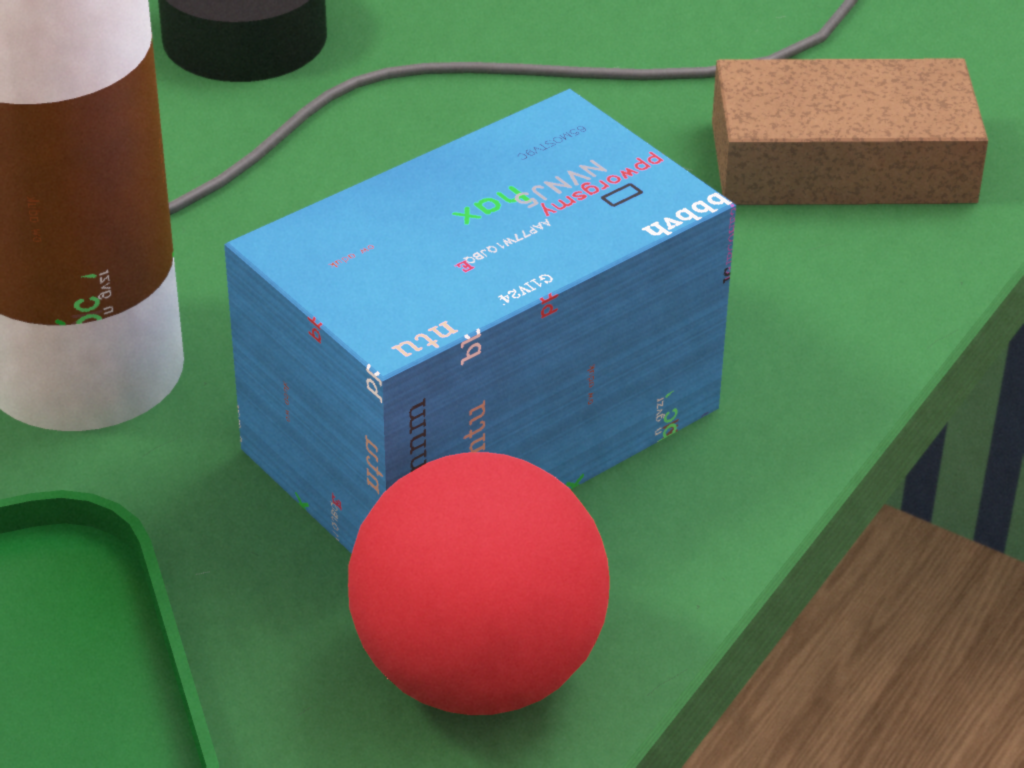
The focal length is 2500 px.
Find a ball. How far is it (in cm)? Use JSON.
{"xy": [478, 584], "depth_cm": 60.3}
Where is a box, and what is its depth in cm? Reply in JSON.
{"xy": [847, 131], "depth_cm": 80.1}
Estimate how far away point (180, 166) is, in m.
0.828
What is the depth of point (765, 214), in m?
0.811
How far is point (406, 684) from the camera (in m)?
0.622
